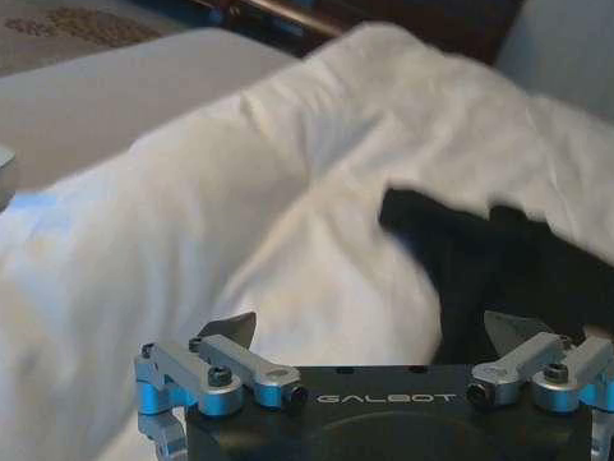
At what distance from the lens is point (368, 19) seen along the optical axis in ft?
9.474

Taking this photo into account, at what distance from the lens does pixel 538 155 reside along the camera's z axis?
0.845m

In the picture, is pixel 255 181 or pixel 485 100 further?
pixel 485 100

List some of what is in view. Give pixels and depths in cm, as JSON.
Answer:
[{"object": "dresser", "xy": [426, 3], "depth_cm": 275.4}, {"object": "T-shirt", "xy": [535, 271], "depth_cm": 46.7}]

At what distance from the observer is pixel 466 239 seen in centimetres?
45.1

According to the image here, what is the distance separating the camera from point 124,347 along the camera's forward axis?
281 millimetres

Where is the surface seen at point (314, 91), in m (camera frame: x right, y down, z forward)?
(0.011, -0.190, 0.680)

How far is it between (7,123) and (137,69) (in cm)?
37.8

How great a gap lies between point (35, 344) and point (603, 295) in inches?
18.88

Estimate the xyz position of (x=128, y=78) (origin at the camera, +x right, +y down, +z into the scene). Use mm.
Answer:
(-361, -309, 1032)

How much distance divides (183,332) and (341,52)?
0.807m

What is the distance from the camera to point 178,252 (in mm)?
329

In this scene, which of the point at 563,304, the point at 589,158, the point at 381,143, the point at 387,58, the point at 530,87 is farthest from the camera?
the point at 530,87

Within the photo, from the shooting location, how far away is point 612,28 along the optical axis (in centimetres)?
296.2

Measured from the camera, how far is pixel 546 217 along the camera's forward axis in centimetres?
62.5

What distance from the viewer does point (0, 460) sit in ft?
0.681

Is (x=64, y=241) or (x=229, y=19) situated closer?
(x=64, y=241)

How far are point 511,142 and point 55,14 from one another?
8.152ft
